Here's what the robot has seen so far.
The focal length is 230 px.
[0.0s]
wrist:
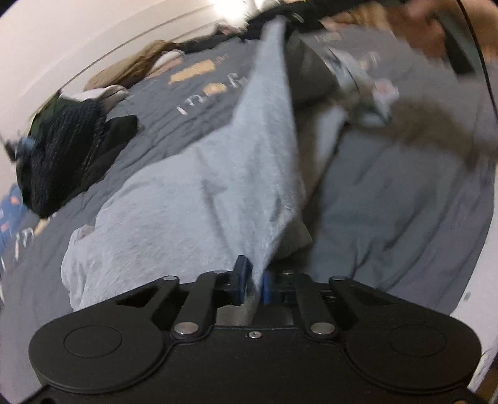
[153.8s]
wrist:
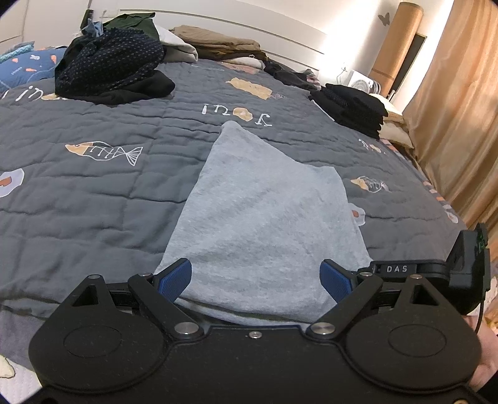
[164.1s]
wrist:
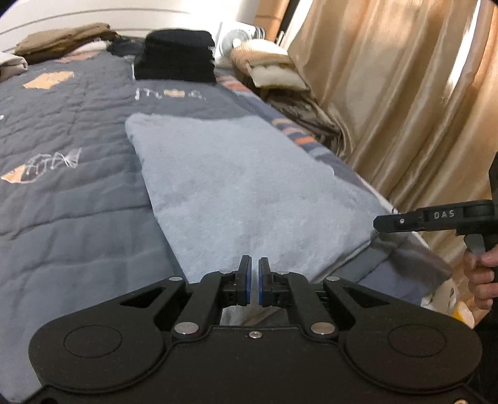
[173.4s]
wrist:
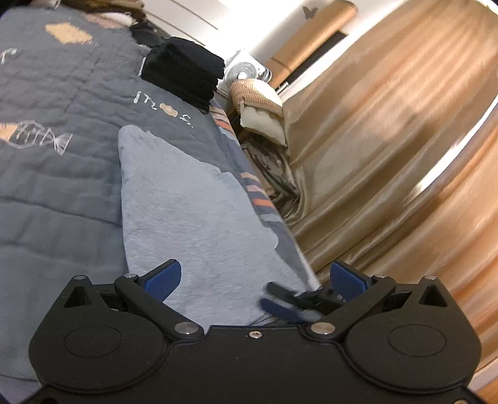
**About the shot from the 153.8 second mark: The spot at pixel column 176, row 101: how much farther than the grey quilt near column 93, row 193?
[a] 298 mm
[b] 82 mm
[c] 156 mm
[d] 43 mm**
a

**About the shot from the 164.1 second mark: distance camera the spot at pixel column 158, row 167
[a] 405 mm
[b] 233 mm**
b

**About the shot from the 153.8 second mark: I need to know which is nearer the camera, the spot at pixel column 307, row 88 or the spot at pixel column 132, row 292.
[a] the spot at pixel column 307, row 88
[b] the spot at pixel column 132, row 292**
b

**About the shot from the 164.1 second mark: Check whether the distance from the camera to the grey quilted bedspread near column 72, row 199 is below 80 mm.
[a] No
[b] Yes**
a

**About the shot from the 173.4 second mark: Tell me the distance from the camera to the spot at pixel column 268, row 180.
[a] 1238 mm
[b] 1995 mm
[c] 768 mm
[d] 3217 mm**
a

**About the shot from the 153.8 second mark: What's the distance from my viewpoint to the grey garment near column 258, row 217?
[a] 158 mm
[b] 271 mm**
b

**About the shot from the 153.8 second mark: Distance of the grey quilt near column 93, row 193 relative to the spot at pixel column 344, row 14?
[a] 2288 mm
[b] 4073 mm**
a

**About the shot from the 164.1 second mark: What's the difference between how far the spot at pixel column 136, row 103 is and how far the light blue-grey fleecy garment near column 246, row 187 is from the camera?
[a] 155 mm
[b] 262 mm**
a

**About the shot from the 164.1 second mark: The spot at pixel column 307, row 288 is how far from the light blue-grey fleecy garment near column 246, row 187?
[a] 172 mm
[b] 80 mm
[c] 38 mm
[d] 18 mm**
a

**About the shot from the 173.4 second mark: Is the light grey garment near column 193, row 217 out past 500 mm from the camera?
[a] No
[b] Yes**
a

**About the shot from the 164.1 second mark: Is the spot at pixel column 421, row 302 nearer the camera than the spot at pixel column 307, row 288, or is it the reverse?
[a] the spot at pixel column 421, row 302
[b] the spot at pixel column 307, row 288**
b

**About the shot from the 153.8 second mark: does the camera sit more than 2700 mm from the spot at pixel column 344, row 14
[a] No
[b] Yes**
a

